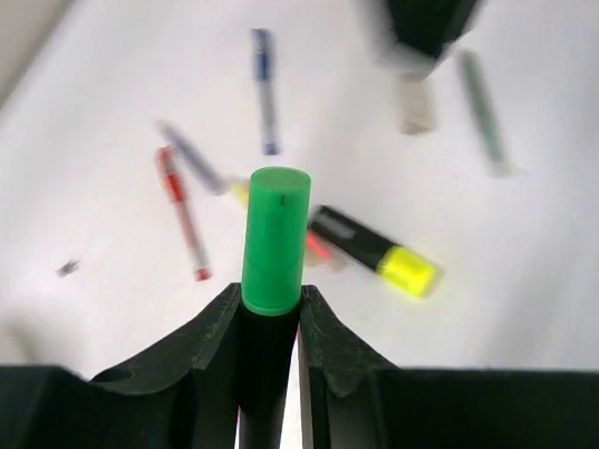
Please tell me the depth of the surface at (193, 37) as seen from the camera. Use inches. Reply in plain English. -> 18.9 inches or so.
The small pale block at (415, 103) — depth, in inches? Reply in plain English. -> About 14.3 inches.
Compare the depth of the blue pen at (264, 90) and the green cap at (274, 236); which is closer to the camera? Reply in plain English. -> The closer one is the green cap.
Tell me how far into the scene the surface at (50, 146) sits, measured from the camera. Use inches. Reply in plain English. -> Around 19.6 inches.
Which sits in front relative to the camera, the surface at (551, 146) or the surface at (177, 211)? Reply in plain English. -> The surface at (551, 146).
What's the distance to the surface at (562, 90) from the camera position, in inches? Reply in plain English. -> About 13.1 inches.
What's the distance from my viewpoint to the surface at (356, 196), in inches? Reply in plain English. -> About 14.0 inches from the camera.
